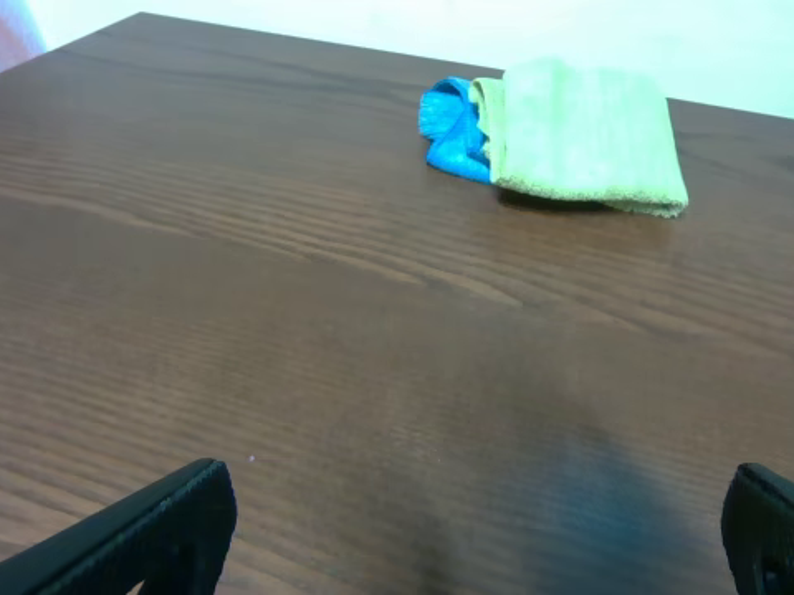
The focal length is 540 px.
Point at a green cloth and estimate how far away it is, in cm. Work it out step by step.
Pixel: (574, 123)
Endpoints: (479, 117), (674, 148)
Span in pixels = √((674 - 479)² + (148 - 117)²) = 197 px
Actual span ≈ 14.3 cm
Distance = focal length · actual span / span in pixels = 540 · 14.3 / 197 = 39.2 cm
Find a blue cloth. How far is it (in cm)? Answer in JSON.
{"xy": [449, 129], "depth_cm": 42.5}
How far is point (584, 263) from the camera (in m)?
0.359
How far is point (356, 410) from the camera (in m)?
0.266
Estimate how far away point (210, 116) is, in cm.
46.8
